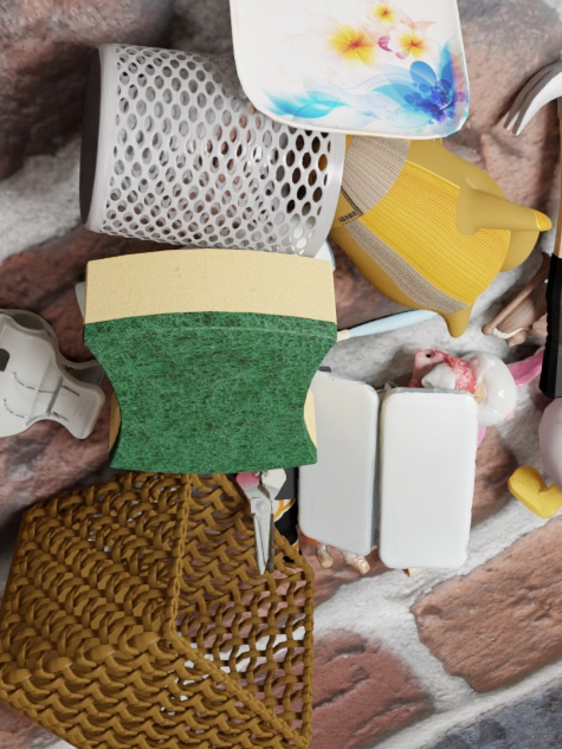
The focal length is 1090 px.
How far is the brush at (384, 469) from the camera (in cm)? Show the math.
Edges: (391, 388), (397, 568)
Actual size across the view ≈ 19.9 cm
Size in the image = √((397 − 391)² + (568 − 388)²) = 180 px
Depth = focal length × actual size / size in the image = 1090 × 19.9 / 180 = 120.5 cm
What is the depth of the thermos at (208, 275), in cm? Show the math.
Edges: (84, 285), (334, 283)
Actual size across the view ≈ 22.7 cm
Size in the image = √((334 − 84)² + (285 − 283)²) = 250 px
Depth = focal length × actual size / size in the image = 1090 × 22.7 / 250 = 99.0 cm
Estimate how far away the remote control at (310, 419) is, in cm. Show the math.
Edges: (329, 367), (285, 502)
Actual size across the view ≈ 14.7 cm
Size in the image = √((329 − 285)² + (502 − 367)²) = 142 px
Depth = focal length × actual size / size in the image = 1090 × 14.7 / 142 = 112.8 cm
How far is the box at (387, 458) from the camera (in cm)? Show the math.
Edges: (390, 389), (390, 568)
Actual size across the view ≈ 17.9 cm
Size in the image = 568 − 389 = 179 px
Depth = focal length × actual size / size in the image = 1090 × 17.9 / 179 = 109.0 cm
